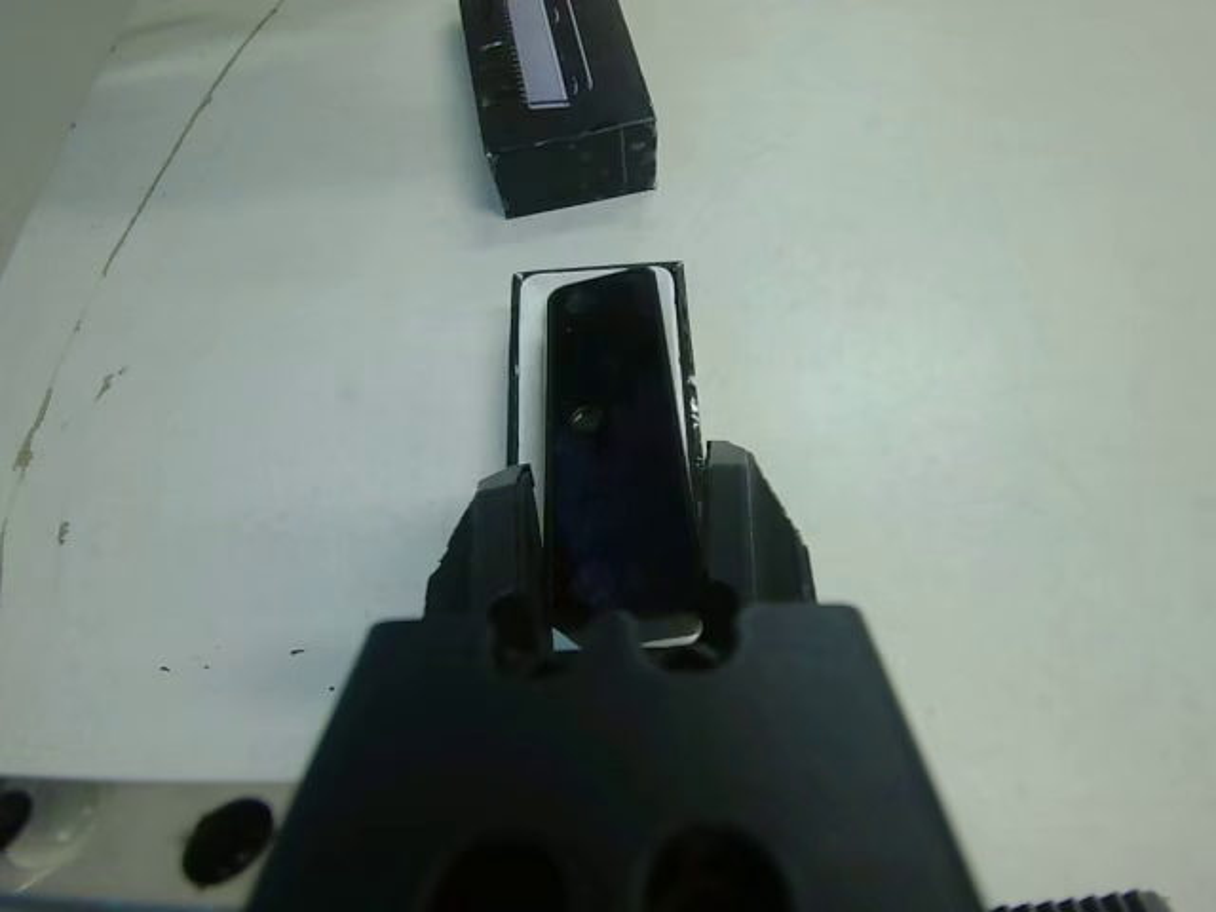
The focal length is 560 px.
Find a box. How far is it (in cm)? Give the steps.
Position in the image: (559, 86)
Opposite edges: (478, 110), (642, 78)
Size in pixels = √((642 - 478)² + (110 - 78)²) = 167 px
Physical size ≈ 5.2 cm
Distance = focal length · physical size / size in pixels = 560 · 5.2 / 167 = 17.4 cm
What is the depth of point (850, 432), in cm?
16.2
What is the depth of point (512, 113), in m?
0.17
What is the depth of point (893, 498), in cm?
15.5
